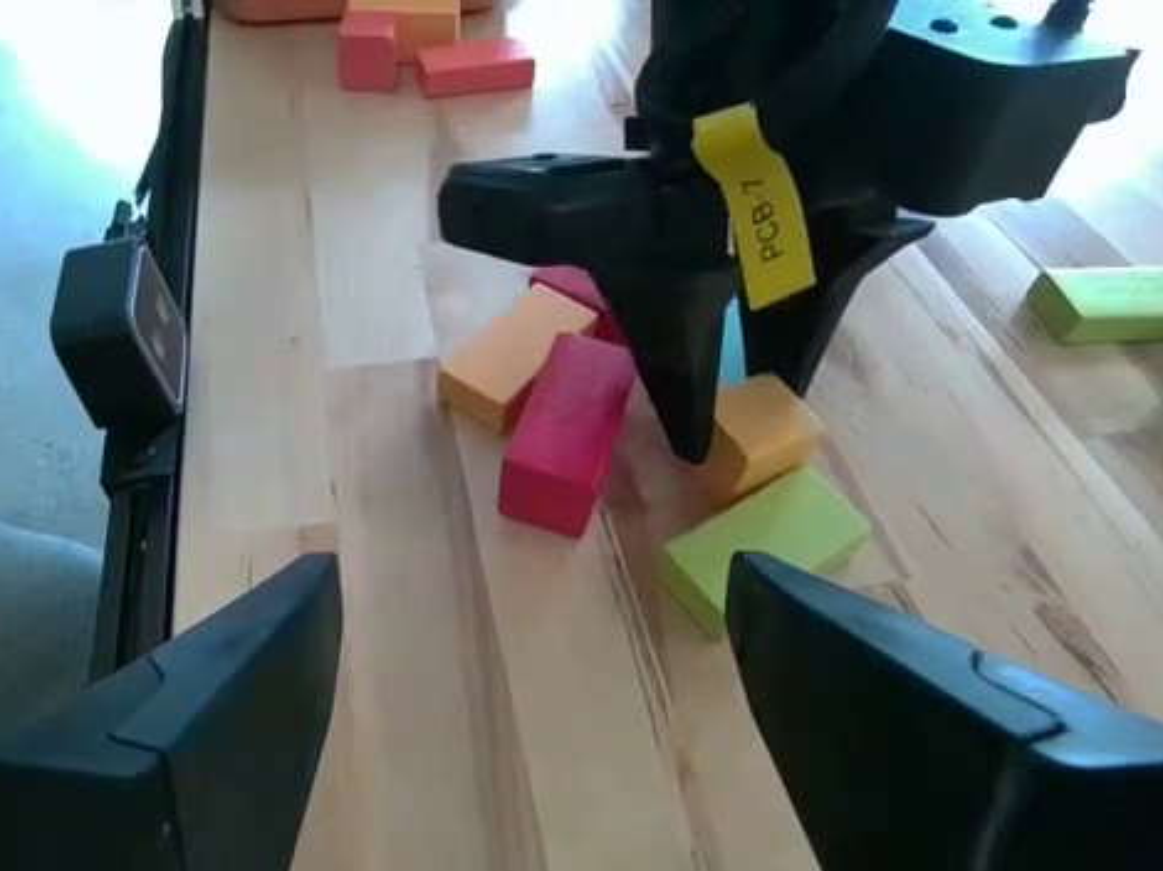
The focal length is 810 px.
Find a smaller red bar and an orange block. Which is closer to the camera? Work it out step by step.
Smaller red bar: at (570, 421), depth ≈ 25.2 cm
Orange block: at (488, 374), depth ≈ 28.1 cm
Depths: 25.2 < 28.1
Closer to the camera: smaller red bar
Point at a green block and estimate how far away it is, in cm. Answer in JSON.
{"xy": [1092, 305], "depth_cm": 30.9}
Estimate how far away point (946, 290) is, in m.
0.34
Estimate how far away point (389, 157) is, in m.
0.39
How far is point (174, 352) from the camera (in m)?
0.28
